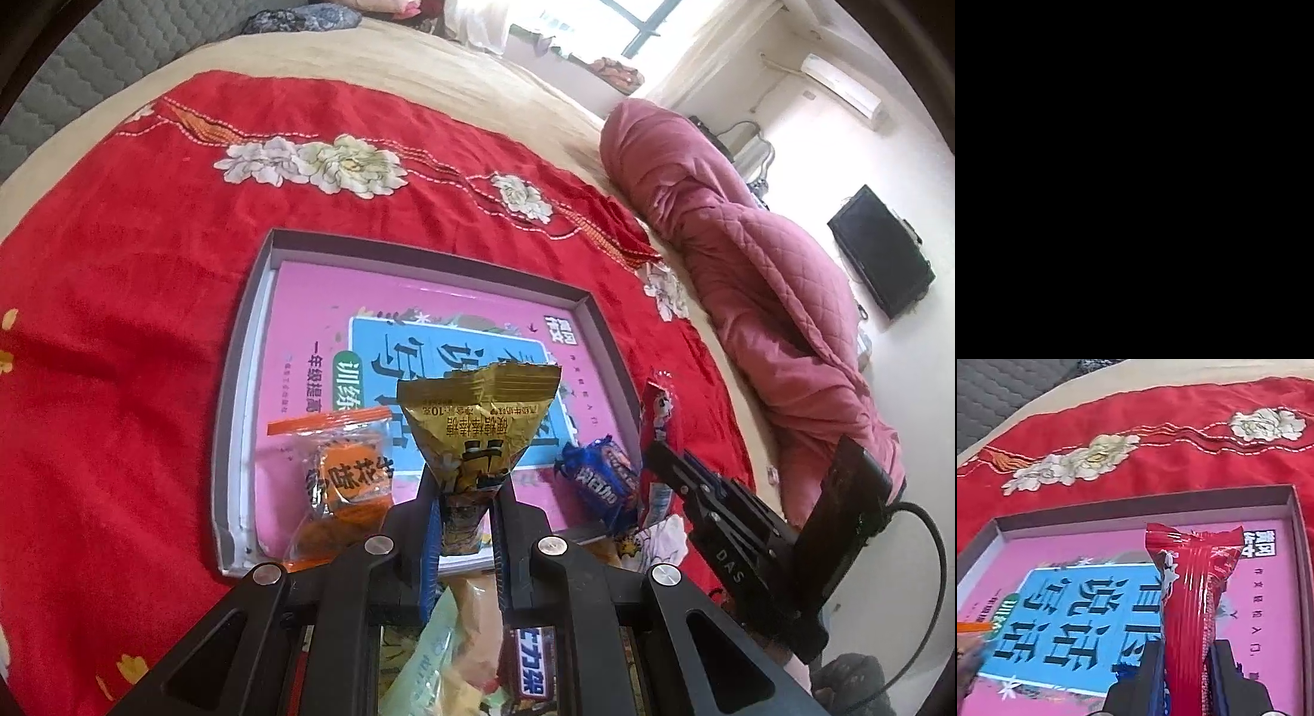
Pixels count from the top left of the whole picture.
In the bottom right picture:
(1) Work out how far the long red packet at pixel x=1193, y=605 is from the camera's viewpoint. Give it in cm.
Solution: around 11.4 centimeters
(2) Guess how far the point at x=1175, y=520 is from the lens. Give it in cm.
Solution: around 30.3 centimeters
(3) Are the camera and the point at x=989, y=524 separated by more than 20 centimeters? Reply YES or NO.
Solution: YES
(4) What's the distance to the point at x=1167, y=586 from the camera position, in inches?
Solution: around 4.7 inches
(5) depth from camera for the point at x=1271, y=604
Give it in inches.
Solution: around 8.1 inches
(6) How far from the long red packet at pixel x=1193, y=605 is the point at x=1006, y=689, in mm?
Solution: around 163 millimeters
